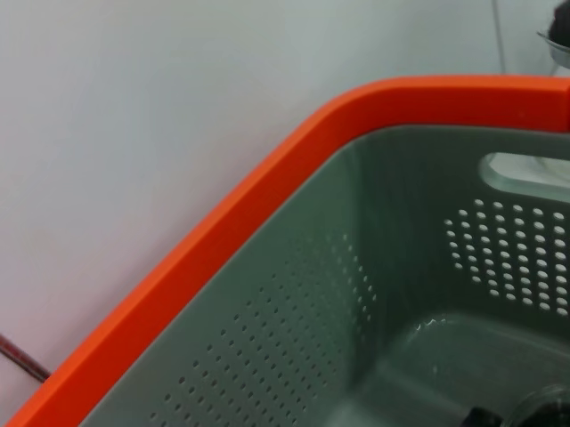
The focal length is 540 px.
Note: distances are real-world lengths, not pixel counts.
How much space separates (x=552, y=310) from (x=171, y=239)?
232 mm

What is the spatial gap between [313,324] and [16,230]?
6.90 inches

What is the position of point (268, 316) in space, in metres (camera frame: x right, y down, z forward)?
(-0.006, 0.055, 0.300)

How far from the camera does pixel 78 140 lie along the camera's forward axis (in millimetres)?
231

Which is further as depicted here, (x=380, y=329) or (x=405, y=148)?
(x=380, y=329)

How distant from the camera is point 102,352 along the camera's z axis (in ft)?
0.768

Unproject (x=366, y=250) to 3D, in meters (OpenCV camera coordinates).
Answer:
(0.054, 0.021, 0.339)

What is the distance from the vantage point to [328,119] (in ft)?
0.931

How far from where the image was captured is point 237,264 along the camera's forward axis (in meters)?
0.273

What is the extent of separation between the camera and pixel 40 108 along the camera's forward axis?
217 millimetres

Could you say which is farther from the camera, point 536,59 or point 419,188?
point 536,59

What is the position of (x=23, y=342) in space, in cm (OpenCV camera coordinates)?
(-11.2, 5.5, 24.1)

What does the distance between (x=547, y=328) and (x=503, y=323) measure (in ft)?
0.092

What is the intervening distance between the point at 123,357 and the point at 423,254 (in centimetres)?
20.0

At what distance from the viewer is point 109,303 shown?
264 mm

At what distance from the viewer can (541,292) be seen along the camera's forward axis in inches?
12.86

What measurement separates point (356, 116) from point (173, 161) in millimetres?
100

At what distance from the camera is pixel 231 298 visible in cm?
27.7

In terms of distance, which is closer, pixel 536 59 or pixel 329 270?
pixel 329 270

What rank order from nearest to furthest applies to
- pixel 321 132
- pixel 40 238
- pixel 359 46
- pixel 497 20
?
pixel 40 238
pixel 321 132
pixel 359 46
pixel 497 20

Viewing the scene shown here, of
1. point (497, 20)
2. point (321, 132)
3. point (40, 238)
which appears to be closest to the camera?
point (40, 238)

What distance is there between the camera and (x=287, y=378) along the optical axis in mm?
328

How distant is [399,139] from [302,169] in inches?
2.26
